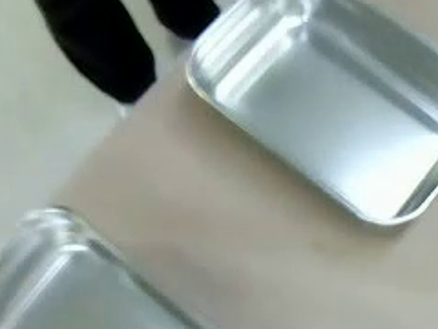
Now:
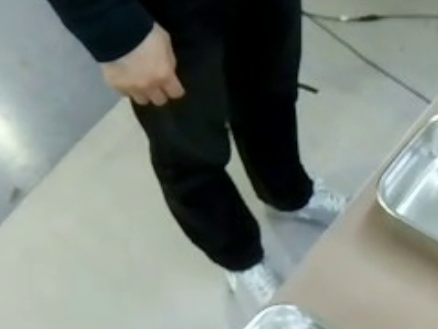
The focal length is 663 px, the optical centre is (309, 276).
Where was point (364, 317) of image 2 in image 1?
[167, 216]
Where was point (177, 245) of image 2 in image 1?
[74, 75]
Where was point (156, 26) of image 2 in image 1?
out of view
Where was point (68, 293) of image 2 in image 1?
out of view
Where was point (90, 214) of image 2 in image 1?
out of view
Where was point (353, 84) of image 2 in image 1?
out of view
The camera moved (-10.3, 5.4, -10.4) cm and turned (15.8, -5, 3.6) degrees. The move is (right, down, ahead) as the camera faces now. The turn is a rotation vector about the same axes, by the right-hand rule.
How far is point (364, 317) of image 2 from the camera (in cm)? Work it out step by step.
Match in image 1: (167, 216)
Lens distortion: small
With the camera's turn undone = (167, 216) rotated by (-15.8, 5, -3.6) degrees = (228, 407)
Parallax in x = 228 - 364 = -136 px
Pixels from centre = 228 - 309 = -81 px
Depth = (focal length * move right - pixels from centre * move ahead) / parallax = (663 * (-10.3) - (-81) * (-10.4)) / (-136) = (-6828.9 - 842.4) / (-136) = -7671.3 / (-136) = 56.4 cm
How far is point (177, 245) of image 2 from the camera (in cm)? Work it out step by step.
Match in image 1: (74, 75)
Lens distortion: too large to triangulate
Depth ≈ 166.3 cm
